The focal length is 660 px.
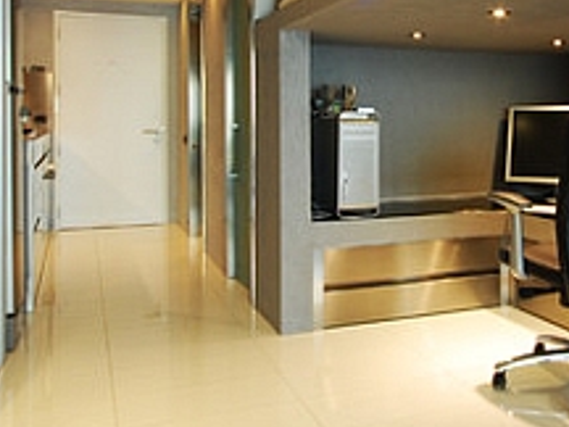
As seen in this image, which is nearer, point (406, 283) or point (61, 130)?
point (406, 283)

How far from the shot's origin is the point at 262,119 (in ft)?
13.8

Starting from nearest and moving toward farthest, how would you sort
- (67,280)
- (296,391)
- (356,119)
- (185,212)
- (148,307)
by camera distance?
(296,391), (356,119), (148,307), (67,280), (185,212)

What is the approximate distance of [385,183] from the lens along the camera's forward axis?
4751 millimetres

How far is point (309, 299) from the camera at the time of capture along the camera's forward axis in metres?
3.90

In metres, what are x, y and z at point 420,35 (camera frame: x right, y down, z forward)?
(0.84, -1.09, 3.90)

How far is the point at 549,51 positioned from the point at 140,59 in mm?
4693

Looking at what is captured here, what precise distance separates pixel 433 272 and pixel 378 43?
5.18ft

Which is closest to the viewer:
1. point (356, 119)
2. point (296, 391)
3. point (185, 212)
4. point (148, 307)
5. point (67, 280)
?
point (296, 391)

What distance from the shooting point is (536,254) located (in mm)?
3728

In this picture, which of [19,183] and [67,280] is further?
[67,280]

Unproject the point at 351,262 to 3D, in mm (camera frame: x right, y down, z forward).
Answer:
(425, 272, 3998)

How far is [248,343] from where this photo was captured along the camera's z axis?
381 centimetres

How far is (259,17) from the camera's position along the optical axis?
4.16 m

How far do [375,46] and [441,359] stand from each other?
221 centimetres

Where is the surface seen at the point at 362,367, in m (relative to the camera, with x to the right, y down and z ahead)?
(0.40, 0.72, 3.33)

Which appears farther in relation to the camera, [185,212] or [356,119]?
[185,212]

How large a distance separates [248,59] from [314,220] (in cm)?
131

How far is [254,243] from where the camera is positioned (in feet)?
14.8

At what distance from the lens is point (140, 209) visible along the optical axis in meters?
7.94

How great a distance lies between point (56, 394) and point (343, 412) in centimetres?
128

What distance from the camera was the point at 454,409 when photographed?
2790 mm

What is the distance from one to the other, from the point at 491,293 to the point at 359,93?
1.62 metres
